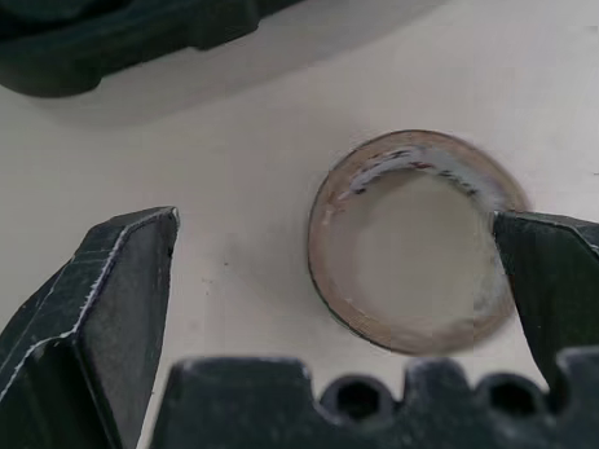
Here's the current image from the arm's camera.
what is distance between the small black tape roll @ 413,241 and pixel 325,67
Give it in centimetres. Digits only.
5.4
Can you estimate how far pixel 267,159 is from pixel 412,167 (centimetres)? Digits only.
3.7
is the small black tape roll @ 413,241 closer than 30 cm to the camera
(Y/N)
Y
